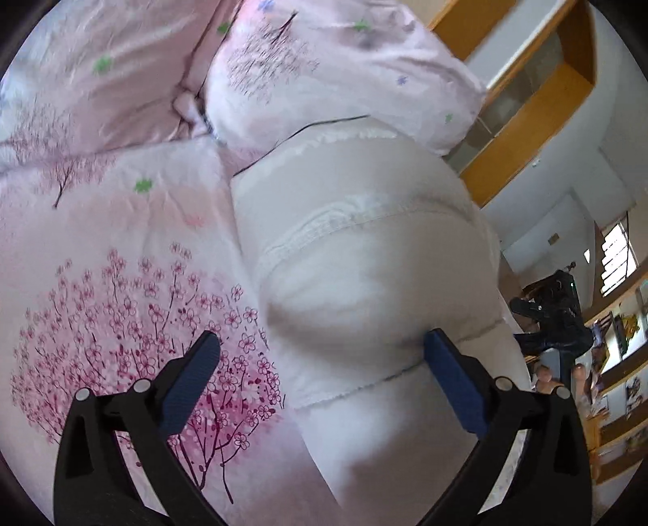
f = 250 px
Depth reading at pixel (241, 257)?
Its depth is about 9.3 inches.
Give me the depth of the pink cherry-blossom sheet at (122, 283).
Depth: 6.4 inches.
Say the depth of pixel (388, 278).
5.0 inches from the camera.
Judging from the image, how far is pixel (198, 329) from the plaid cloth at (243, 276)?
I don't see the plaid cloth anywhere in the frame.
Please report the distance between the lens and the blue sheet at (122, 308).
I can't answer that: there isn't a blue sheet in the photo.
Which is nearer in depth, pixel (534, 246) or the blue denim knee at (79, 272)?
I can't see the blue denim knee here.
